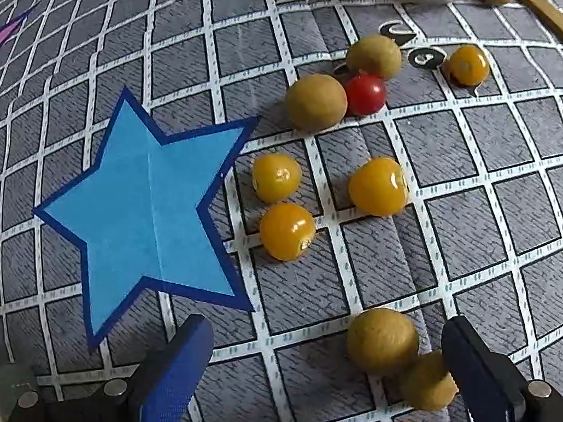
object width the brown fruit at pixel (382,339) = 27 mm
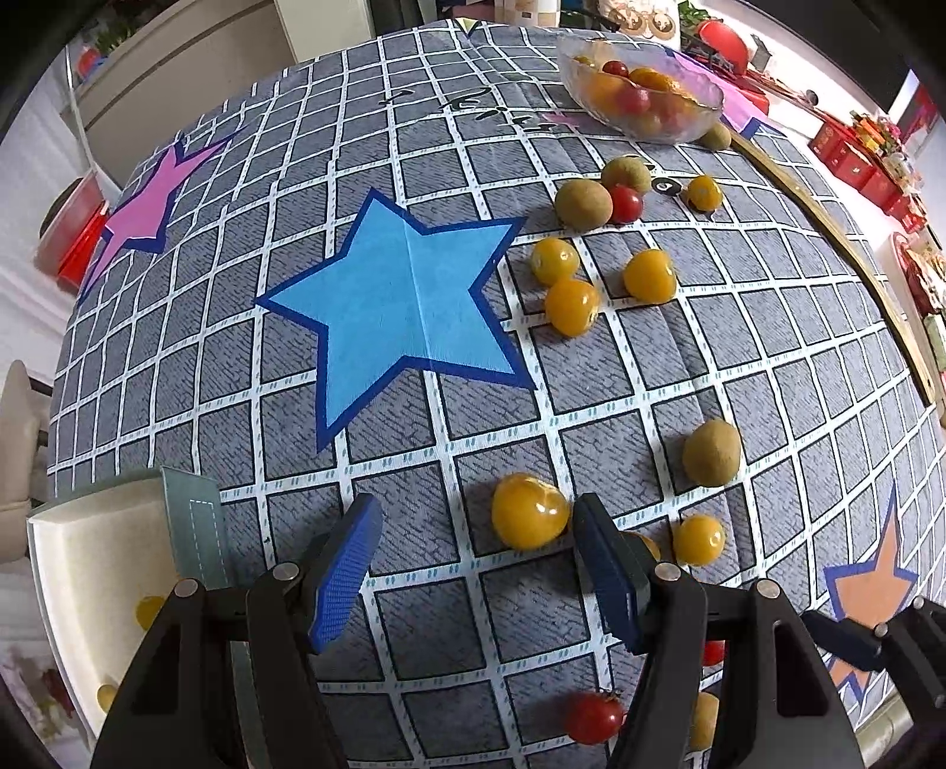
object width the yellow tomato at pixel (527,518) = 25 mm
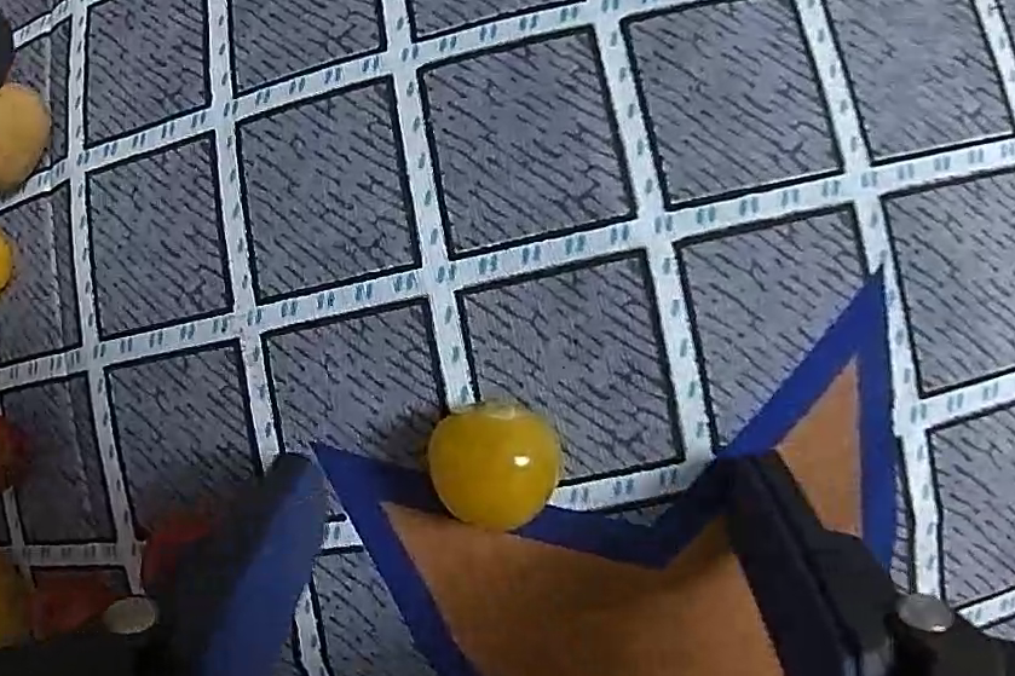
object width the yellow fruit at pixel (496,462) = 22 mm
